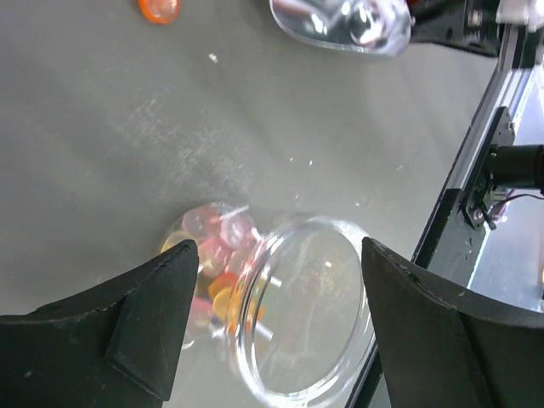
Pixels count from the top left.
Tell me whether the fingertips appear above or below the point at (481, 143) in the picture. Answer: Below.
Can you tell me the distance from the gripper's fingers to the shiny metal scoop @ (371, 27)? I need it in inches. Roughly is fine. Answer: 7 in.
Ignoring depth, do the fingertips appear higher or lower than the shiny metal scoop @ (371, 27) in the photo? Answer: Lower.
